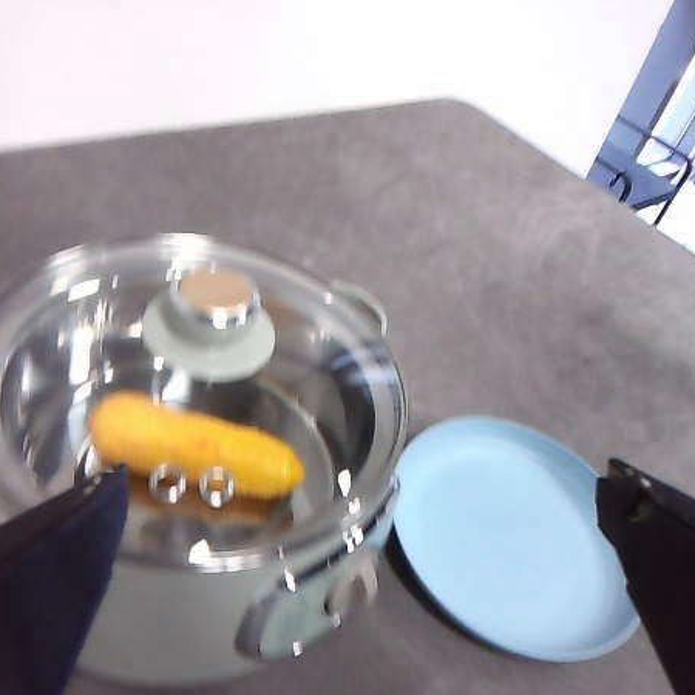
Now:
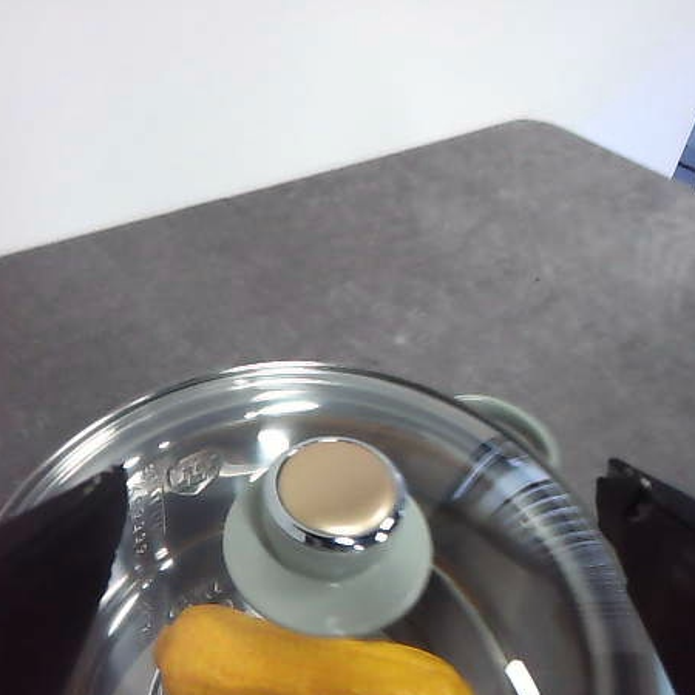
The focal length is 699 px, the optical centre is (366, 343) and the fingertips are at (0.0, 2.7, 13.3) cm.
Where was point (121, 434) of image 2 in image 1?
[84, 266]
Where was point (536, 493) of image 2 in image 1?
[360, 342]
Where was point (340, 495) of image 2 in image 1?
[217, 295]
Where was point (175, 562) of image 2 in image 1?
[115, 376]
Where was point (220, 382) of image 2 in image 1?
[152, 241]
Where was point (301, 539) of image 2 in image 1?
[192, 319]
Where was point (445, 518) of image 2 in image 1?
[297, 360]
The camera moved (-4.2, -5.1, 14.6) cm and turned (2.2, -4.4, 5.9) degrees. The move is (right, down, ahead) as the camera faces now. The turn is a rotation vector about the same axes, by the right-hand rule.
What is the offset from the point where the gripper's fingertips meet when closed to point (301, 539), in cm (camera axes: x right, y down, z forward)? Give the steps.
In image 1: (192, 319)
Lens distortion: small
With the camera's turn undone = (192, 319) rotated by (-2.2, 4.4, -5.9) degrees = (248, 361)
Disparity in y = 361 - 539 = -178 px
Pixels from centre = 361 - 343 = 18 px
Depth = (focal length · move down - pixels from centre · move ahead) / disparity = (699 · (-5.1) - 18 · 14.6) / (-178) = (-3564.9 - 262.8) / (-178) = -3827.7 / (-178) = 21.5 cm
Right of the camera = (x - centre x) · depth / focal length = (301 - 366) · 21.5 / 699 = -2.0 cm
Down from the camera = (y - centre y) · depth / focal length = (539 - 343) · 21.5 / 699 = 6.0 cm
Offset = (right, down, depth) - fingertips = (-2.0, 6.0, 21.5) - (0.0, 2.7, 13.3) = (-2.0, 3.3, 8.2) cm
Would the fingertips close on that exact spot? no
